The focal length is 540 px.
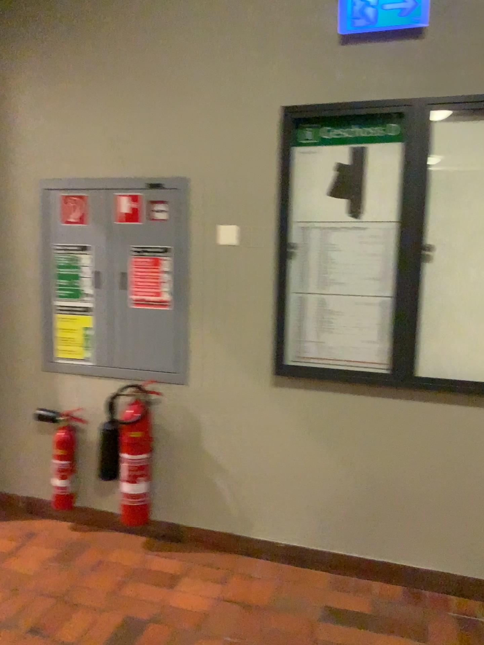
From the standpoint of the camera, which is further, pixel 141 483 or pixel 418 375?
pixel 141 483

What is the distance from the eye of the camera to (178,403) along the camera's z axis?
2.55 meters

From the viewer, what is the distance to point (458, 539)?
2.24 m

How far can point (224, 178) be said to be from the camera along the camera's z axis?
7.78 feet

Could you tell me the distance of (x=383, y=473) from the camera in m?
2.29

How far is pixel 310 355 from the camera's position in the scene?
2332 mm

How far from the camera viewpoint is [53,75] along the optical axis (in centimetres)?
257

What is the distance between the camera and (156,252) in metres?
2.50

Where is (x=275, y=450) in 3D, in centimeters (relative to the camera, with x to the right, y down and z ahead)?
(15, 61, 243)

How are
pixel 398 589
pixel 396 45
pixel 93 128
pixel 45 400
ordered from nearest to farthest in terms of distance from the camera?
pixel 396 45
pixel 398 589
pixel 93 128
pixel 45 400

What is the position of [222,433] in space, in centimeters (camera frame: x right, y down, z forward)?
(-9, 55, 250)

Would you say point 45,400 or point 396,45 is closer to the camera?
point 396,45

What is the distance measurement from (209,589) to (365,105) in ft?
6.82

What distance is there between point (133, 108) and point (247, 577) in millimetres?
2153

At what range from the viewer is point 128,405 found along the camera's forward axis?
2.55m

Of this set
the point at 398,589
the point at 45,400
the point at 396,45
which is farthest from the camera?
the point at 45,400

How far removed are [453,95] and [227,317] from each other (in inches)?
50.5

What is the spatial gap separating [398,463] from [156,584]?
1143 mm

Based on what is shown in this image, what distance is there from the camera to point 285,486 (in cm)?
242

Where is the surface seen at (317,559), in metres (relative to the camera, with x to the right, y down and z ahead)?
(0.34, 1.09, 2.40)

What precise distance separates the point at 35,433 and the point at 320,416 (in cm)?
150

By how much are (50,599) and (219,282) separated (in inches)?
58.2
